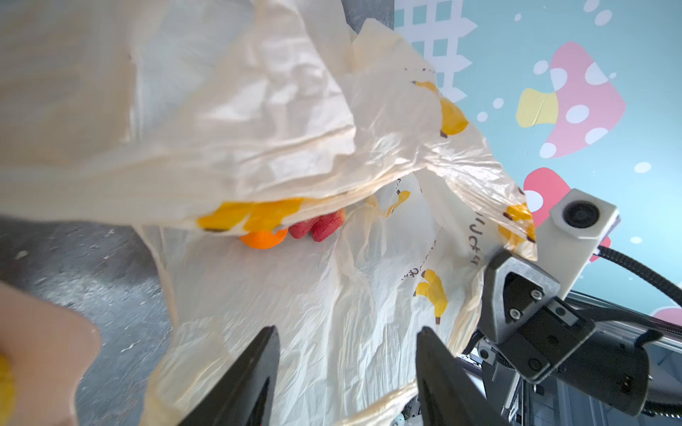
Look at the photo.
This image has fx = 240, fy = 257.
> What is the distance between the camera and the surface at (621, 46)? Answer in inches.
About 15.4 inches from the camera.
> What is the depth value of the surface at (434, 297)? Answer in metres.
Roughly 0.199 metres.
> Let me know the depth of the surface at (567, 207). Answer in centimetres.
I'd estimate 20.7 centimetres.
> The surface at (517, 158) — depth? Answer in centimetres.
About 54.5 centimetres.
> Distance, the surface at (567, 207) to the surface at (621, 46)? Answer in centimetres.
They're about 40.6 centimetres apart.
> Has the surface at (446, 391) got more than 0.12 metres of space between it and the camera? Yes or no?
No
